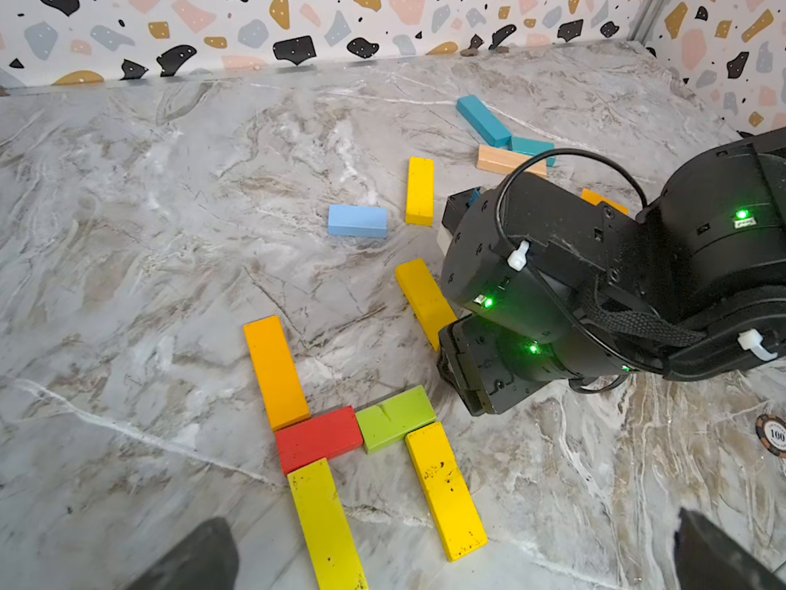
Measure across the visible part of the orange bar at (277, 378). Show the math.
Real span ≈ 8.9 cm
Endpoints: (259, 320), (292, 424)
Apparent span = √((292 − 259)² + (424 − 320)²) = 109 px
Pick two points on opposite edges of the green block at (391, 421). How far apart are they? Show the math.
Real span ≈ 5.8 cm
Endpoints: (362, 434), (430, 404)
Apparent span = √((430 − 362)² + (434 − 404)²) = 74 px
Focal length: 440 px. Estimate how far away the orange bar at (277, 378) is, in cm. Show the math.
Distance from the camera = focal length × real span / apparent span = 440 × 8.9 / 109 = 35.9 cm
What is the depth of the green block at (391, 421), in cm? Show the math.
Distance from the camera = focal length × real span / apparent span = 440 × 5.8 / 74 = 34.5 cm
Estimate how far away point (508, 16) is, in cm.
72.6
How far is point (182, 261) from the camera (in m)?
0.410
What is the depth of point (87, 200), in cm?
42.5
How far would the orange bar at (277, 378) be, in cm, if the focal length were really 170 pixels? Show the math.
Distance from the camera = focal length × real span / apparent span = 170 × 8.9 / 109 = 13.9 cm
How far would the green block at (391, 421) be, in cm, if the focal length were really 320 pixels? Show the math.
Distance from the camera = focal length × real span / apparent span = 320 × 5.8 / 74 = 25.1 cm
